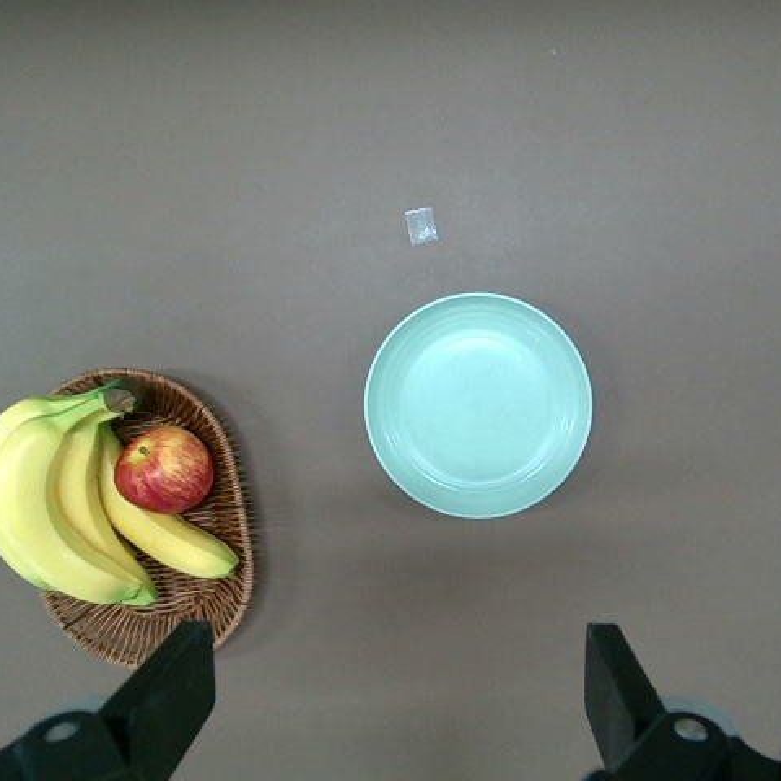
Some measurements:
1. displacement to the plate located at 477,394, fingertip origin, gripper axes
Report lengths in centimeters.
The arm brings its fingertips to the plate located at 477,394 by translating the gripper 4.2 cm to the right, 2.9 cm up and 40.7 cm forward.
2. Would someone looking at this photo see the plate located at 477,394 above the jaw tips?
Yes.
